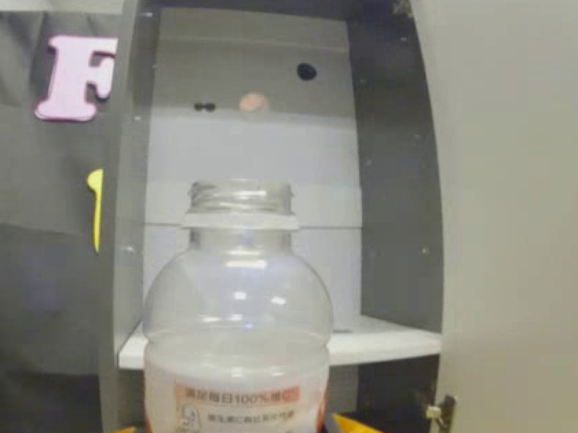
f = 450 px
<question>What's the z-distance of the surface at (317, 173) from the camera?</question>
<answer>0.738m</answer>
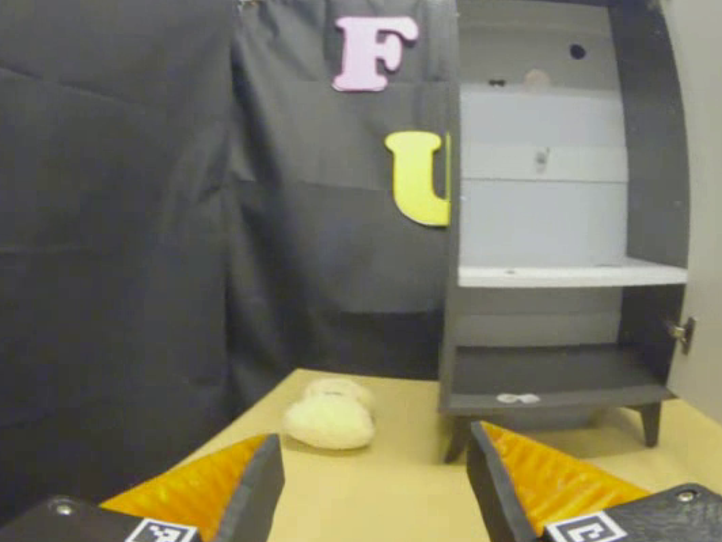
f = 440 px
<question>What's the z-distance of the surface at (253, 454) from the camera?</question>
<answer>0.140m</answer>
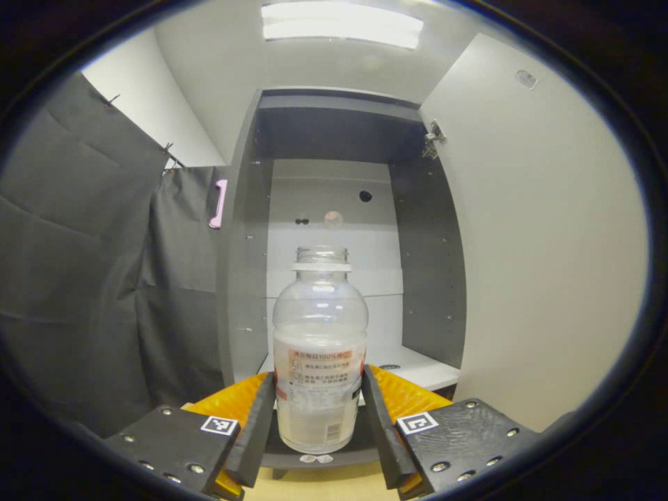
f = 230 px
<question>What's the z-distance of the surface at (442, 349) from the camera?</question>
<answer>0.358m</answer>
